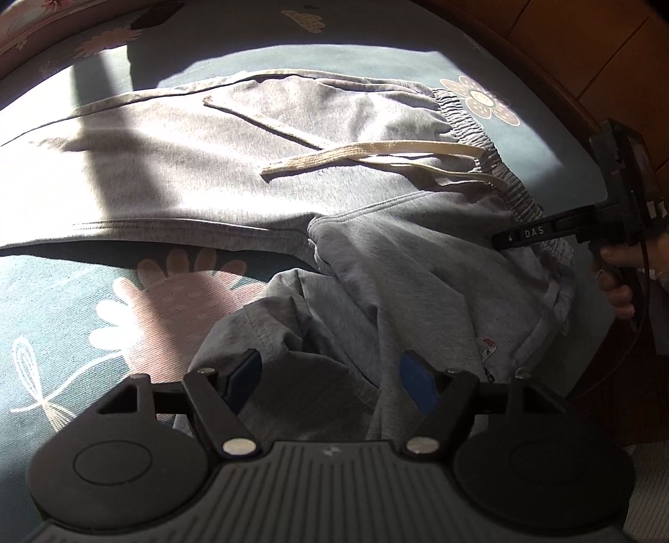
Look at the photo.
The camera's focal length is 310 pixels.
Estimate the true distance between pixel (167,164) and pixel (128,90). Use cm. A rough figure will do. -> Approximately 17 centimetres
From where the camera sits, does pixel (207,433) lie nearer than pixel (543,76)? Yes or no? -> Yes
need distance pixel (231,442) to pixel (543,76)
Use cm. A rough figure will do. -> Approximately 90 centimetres
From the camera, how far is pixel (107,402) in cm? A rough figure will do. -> Approximately 7 centimetres
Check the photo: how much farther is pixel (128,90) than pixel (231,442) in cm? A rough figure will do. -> Approximately 21 centimetres
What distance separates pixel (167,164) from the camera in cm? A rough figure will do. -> Approximately 24 centimetres
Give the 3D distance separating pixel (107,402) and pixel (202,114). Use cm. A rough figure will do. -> Approximately 30 centimetres
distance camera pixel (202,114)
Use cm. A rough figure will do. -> Approximately 28 centimetres
